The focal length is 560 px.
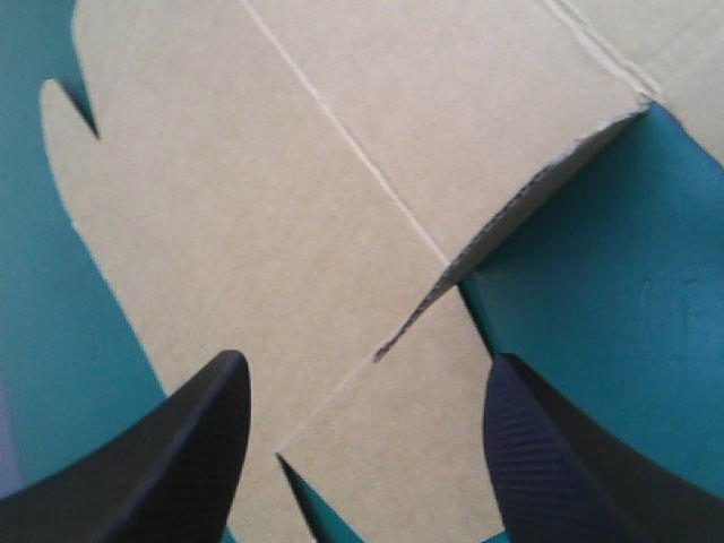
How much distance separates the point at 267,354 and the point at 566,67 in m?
0.232

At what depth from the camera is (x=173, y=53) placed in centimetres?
35.9

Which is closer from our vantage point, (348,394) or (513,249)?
(513,249)

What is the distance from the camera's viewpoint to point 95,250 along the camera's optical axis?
0.475 meters

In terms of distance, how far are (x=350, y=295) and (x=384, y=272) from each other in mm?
28

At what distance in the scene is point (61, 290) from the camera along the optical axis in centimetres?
52.3

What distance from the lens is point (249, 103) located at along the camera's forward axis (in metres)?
0.318

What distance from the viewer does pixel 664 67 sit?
0.184 m

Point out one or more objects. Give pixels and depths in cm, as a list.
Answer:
- raised wall (520, 204): 19.3 cm

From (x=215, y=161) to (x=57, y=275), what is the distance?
0.275m

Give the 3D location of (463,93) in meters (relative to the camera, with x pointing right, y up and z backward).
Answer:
(0.042, 0.063, -0.232)

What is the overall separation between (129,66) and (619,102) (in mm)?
332

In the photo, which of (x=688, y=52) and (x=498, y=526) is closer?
(x=688, y=52)

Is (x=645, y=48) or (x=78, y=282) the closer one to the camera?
(x=645, y=48)

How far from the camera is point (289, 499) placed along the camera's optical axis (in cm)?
35.2

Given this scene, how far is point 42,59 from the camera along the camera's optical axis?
0.475 meters

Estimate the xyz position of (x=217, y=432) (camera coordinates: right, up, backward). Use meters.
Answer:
(-0.025, -0.033, -0.099)

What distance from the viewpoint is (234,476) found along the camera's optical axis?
0.112m
